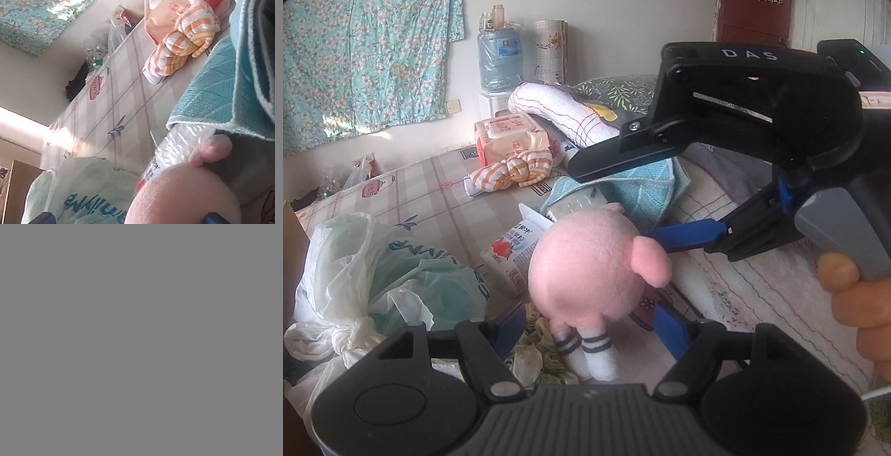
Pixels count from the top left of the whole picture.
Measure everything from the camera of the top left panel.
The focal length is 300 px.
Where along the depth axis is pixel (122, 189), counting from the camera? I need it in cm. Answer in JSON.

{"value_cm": 32.1}

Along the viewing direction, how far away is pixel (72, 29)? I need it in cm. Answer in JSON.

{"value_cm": 222.5}

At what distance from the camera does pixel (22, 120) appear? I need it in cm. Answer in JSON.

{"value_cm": 200.1}

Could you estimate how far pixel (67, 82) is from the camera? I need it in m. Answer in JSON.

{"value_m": 2.448}

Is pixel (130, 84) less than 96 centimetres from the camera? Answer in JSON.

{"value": true}

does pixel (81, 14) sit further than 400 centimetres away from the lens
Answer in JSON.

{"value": false}

